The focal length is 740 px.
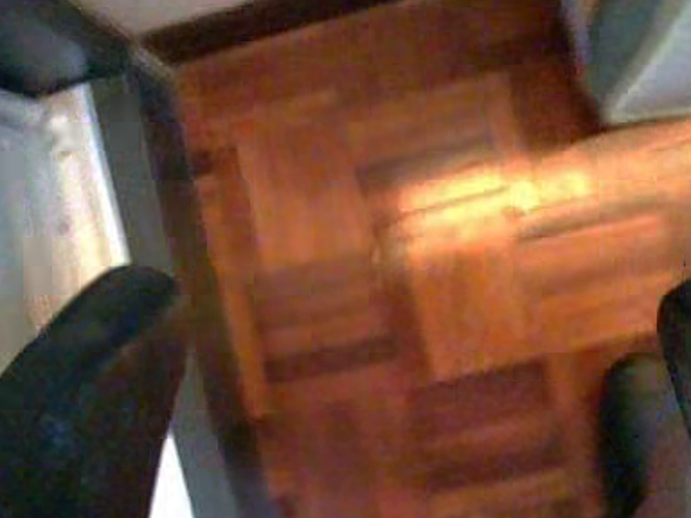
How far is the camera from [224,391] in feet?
2.052

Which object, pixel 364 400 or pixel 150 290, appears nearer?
pixel 150 290

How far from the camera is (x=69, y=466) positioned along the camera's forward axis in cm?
6.6

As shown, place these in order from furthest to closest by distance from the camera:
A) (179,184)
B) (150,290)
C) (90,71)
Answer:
(179,184) → (90,71) → (150,290)

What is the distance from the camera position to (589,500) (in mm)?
614

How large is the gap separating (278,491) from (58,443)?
0.631m

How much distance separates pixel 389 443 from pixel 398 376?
6.0cm

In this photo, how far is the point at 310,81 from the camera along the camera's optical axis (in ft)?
2.134

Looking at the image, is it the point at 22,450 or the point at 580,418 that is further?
the point at 580,418

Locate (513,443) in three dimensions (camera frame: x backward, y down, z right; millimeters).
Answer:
(-624, 159, 144)

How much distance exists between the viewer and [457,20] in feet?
2.043

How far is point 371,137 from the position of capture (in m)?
0.642

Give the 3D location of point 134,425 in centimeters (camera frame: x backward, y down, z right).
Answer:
(-8.1, 1.8, -2.3)

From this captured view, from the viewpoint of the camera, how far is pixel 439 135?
2.067ft

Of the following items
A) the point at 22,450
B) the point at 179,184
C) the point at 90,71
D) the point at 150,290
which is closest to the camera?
the point at 22,450

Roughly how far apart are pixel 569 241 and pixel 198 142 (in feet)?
1.110

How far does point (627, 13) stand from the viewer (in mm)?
368

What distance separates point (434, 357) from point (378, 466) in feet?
0.362

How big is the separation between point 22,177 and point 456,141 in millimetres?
345

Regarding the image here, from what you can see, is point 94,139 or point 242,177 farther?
point 242,177

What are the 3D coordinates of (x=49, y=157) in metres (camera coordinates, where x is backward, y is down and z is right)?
(-0.584, -0.079, -0.231)

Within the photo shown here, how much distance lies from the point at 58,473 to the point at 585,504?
2.050ft

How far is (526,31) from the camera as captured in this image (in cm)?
61.2
